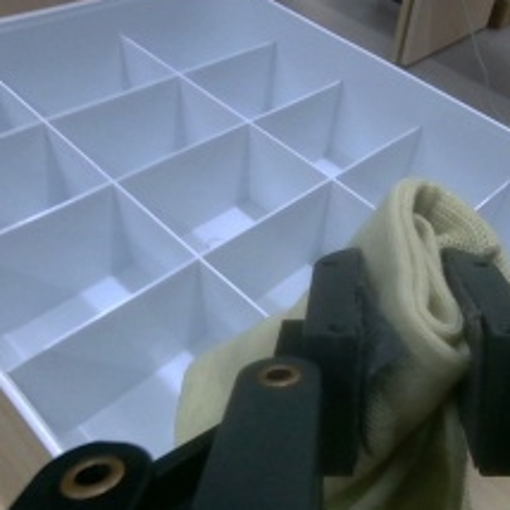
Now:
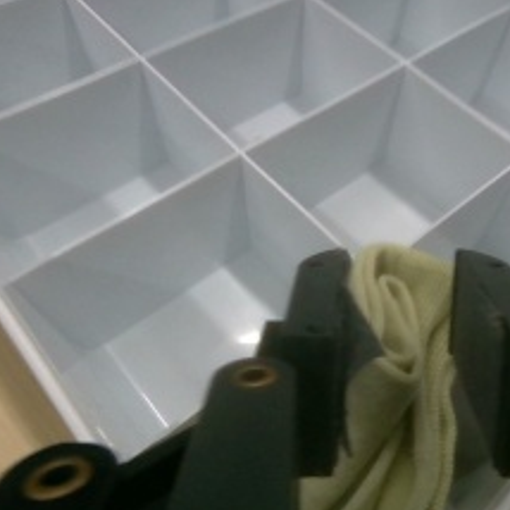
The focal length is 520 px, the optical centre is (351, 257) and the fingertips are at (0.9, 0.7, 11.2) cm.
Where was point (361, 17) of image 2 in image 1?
[296, 141]
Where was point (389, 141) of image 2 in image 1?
[323, 240]
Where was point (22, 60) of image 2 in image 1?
[9, 184]
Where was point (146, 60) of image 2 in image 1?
[118, 183]
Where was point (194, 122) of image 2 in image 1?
[157, 231]
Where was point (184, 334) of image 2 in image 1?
[152, 411]
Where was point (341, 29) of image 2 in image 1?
[280, 151]
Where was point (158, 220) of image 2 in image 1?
[131, 315]
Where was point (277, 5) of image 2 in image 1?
[226, 134]
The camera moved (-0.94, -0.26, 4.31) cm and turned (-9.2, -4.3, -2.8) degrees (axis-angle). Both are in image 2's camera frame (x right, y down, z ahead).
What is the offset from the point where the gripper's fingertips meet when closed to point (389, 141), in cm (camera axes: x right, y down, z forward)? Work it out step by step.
In image 1: (323, 240)
Lens distortion: small
With the camera's turn undone = (323, 240) rotated by (9.2, 4.3, 2.8) degrees = (365, 155)
Shift in x = 365 - 389 = -24 px
Pixels from centre = 365 - 351 = 14 px
Depth = (focal length · move right - pixels from centre · move ahead) / shift = (520 · (-0.94) - 14 · 4.31) / (-24) = (-488.8 - 60.34) / (-24) = -549.14 / (-24) = 22.9 cm
Right of the camera = (x - centre x) · depth / focal length = (389 - 351) · 22.9 / 520 = 1.7 cm
Down from the camera = (y - centre y) · depth / focal length = (141 - 257) · 22.9 / 520 = -5.1 cm
Offset = (right, down, depth) - fingertips = (1.7, -5.1, 22.9) - (0.9, 0.7, 11.2) = (0.8, -5.8, 11.7) cm
If I closed now, would that point be between the fingertips? no
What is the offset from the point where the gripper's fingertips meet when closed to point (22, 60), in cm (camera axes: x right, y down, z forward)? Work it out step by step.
In image 1: (9, 184)
Lens distortion: small
With the camera's turn undone = (9, 184) rotated by (9.2, 4.3, 2.8) degrees = (57, 86)
Shift in x = 57 - 22 = 35 px
Pixels from centre = 57 - 351 = -294 px
Depth = (focal length · move right - pixels from centre · move ahead) / shift = (520 · (-0.94) - (-294) · 4.31) / 35 = (-488.8 - (-1267.14)) / 35 = 778.34 / 35 = 22.2 cm
Right of the camera ≈ -14.2 cm
Down from the camera ≈ -8.5 cm
Offset = (right, down, depth) - fingertips = (-14.2, -8.5, 22.2) - (0.9, 0.7, 11.2) = (-15.1, -9.2, 11.0) cm
If I closed now, would that point be between the fingertips? no
